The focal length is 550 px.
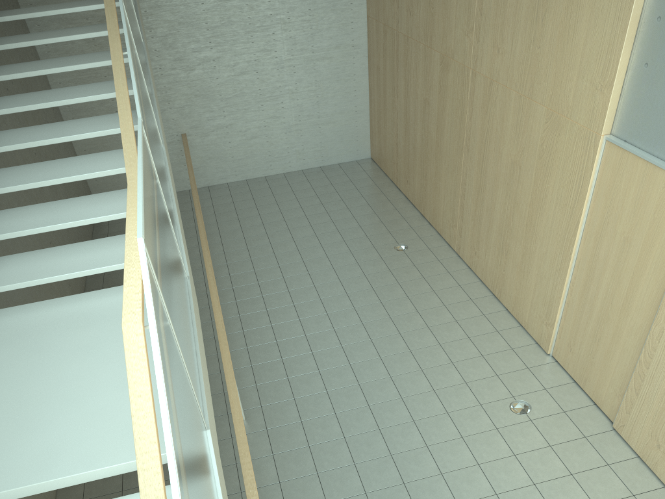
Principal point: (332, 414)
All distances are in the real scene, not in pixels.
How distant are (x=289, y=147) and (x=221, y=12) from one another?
2.06 meters

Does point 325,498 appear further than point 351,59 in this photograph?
No

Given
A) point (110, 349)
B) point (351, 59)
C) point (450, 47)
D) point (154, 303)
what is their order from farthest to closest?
point (351, 59) → point (450, 47) → point (110, 349) → point (154, 303)

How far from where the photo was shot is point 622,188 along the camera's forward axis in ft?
13.1

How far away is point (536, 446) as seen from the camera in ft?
15.2

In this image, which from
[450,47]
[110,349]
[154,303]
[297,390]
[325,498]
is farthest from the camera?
[450,47]

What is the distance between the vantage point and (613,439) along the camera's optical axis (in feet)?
15.2

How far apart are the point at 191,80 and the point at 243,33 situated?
3.30 feet

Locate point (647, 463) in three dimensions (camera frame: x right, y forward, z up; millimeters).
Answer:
(2501, 4376, -387)

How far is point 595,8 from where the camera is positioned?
151 inches

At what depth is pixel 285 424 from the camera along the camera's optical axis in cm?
505

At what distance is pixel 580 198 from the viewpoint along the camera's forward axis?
14.6 feet

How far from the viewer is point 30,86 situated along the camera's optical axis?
6823mm

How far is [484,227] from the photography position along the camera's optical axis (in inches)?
241

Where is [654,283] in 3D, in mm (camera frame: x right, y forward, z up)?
(2284, 3908, 928)

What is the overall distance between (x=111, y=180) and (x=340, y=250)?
4.25 m

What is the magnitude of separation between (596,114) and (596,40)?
0.46m

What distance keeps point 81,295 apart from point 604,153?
3952 mm

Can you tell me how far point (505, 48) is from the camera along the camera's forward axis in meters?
4.97

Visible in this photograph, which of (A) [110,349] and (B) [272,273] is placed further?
(B) [272,273]

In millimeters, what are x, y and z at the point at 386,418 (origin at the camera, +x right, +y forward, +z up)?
(492, 5011, -31)

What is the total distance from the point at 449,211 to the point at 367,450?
3803mm

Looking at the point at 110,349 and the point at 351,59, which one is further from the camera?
the point at 351,59
